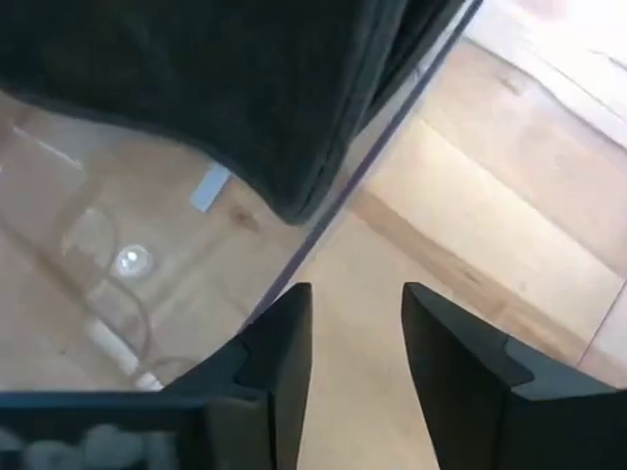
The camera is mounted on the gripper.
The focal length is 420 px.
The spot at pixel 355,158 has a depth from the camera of 20.1 cm.
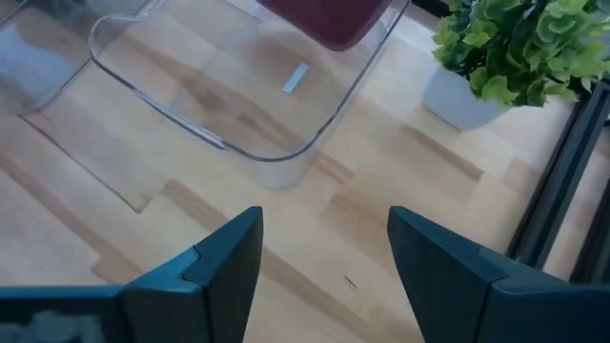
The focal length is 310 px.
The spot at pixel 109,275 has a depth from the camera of 25.5 cm.
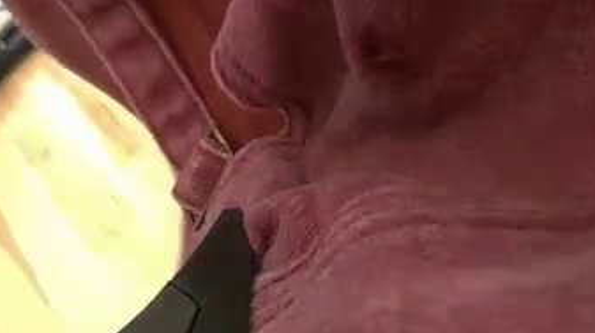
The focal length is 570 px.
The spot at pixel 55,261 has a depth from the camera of 41.5 cm.
